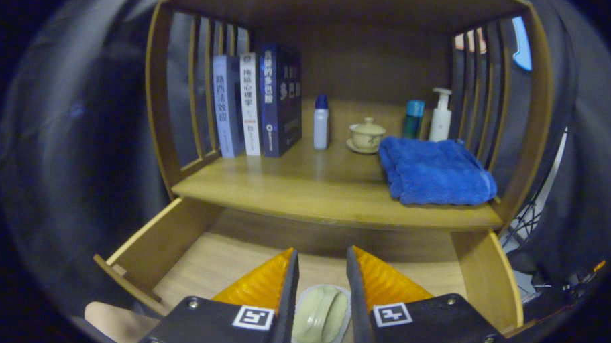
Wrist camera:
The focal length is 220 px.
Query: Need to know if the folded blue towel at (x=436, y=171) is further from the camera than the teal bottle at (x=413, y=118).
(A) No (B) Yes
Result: A
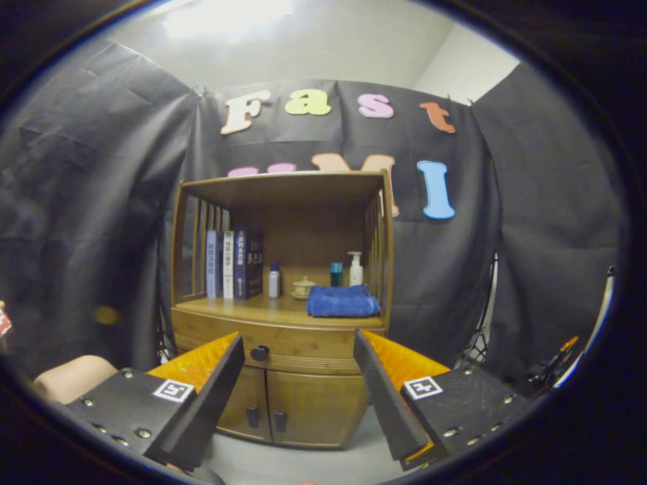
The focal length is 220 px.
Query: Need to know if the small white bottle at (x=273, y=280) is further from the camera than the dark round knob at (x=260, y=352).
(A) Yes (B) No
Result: A
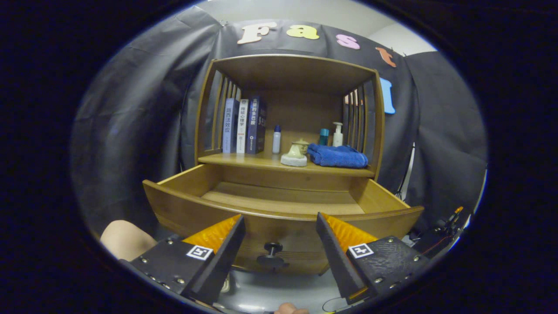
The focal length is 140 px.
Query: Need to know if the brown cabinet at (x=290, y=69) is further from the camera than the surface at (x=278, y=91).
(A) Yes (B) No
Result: B
